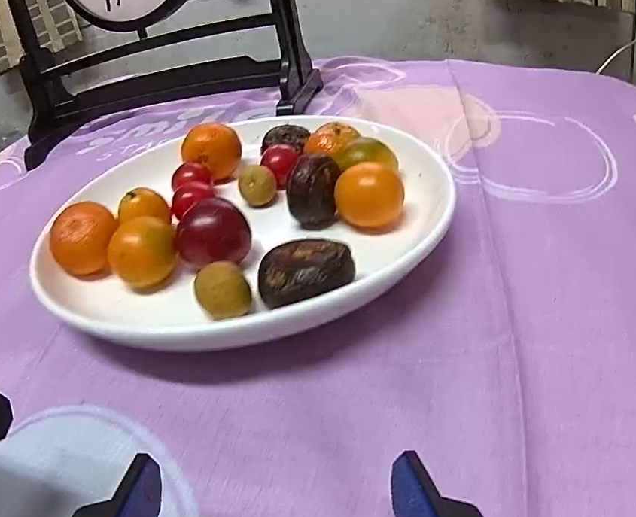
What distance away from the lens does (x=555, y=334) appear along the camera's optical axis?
187 millimetres

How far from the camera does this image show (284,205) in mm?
297

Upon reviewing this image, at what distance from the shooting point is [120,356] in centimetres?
21.0

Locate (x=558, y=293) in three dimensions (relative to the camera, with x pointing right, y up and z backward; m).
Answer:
(0.118, -0.013, -0.205)

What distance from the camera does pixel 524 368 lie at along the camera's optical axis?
0.175m

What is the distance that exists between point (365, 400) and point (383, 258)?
0.083m

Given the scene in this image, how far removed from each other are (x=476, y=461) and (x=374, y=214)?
0.462 ft

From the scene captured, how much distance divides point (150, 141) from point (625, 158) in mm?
419

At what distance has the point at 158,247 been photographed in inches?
8.94

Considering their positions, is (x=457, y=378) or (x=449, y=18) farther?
(x=449, y=18)

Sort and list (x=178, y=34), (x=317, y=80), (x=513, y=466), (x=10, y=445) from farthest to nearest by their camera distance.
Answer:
(x=317, y=80)
(x=178, y=34)
(x=10, y=445)
(x=513, y=466)

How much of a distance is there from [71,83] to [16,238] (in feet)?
3.511

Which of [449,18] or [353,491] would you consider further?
[449,18]

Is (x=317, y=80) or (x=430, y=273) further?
(x=317, y=80)

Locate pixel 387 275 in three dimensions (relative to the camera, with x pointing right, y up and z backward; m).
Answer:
(0.027, -0.006, -0.182)

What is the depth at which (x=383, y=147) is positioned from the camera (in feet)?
0.926

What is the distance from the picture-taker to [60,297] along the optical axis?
0.218 m

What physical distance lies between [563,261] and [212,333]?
0.181 m

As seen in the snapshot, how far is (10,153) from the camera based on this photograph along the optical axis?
1.768 ft

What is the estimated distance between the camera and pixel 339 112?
43.6 cm

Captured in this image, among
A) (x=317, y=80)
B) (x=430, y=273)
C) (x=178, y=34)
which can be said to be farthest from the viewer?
(x=317, y=80)

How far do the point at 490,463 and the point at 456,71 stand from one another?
45.2cm

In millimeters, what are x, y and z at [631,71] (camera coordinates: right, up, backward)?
(721, 469, -833)
